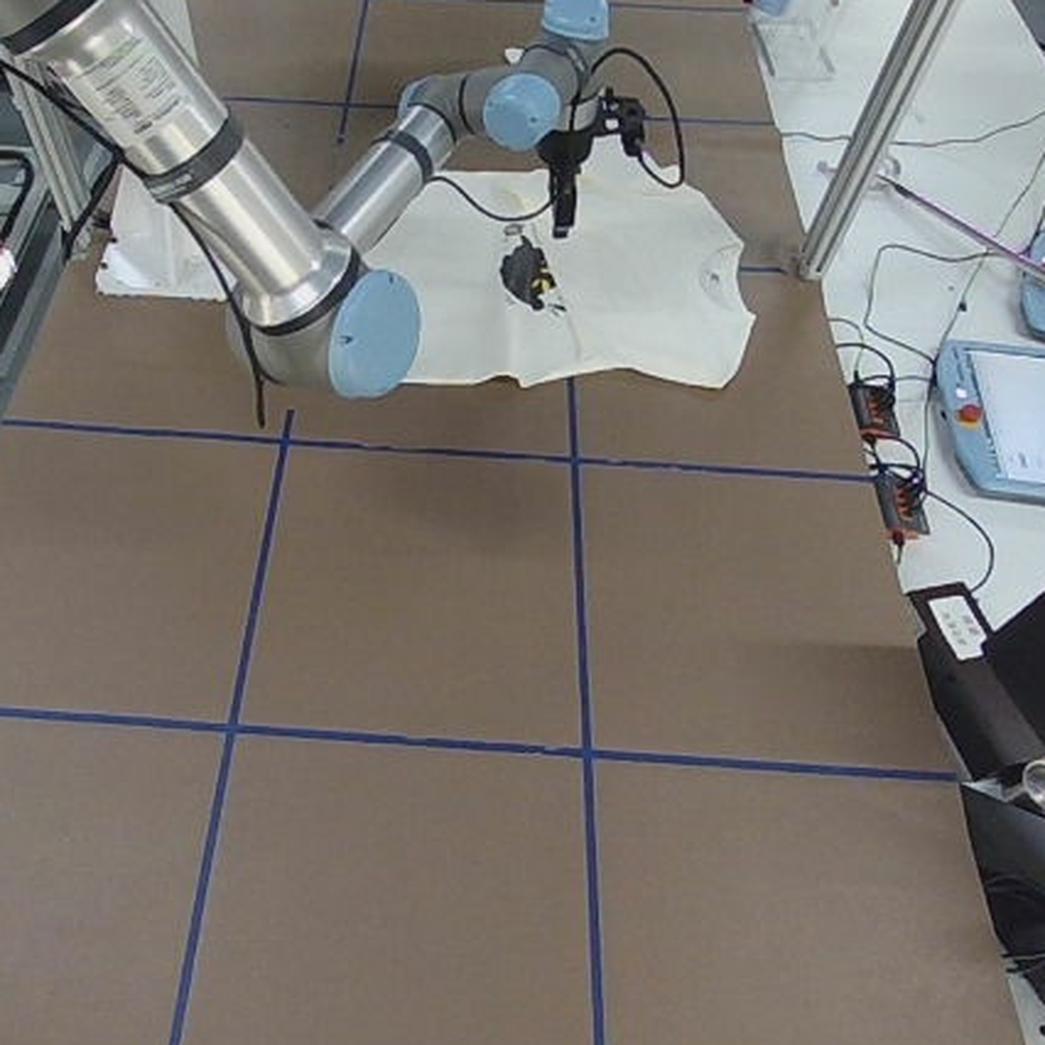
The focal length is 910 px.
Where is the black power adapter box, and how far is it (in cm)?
(982, 707), 107.6 cm
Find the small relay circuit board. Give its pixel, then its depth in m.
(874, 405), 1.373 m
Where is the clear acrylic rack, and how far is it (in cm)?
(793, 18), 195.5 cm
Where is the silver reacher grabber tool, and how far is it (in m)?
(1029, 263), 1.582 m
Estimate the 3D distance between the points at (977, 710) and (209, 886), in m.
0.904
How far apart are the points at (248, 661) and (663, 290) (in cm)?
85.1
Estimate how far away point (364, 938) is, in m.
0.899
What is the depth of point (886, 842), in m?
0.952
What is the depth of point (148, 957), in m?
0.890
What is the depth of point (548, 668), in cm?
106.1
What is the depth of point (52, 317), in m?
1.385
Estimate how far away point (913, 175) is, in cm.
177.2
